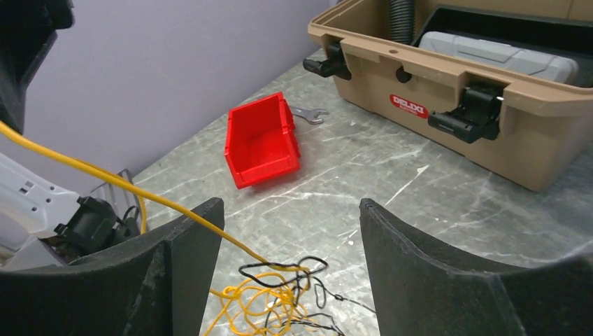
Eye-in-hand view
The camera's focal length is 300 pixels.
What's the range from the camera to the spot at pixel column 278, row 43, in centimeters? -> It's about 84 cm away.
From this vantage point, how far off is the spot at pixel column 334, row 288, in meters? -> Approximately 0.40 m.
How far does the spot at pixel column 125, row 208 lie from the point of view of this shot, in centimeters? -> The camera is 65 cm from the spot at pixel column 125, row 208.
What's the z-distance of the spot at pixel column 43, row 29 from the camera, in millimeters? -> 130 mm or so.
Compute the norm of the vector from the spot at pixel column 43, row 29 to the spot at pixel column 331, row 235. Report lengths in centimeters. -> 39 cm
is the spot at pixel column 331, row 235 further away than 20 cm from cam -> yes
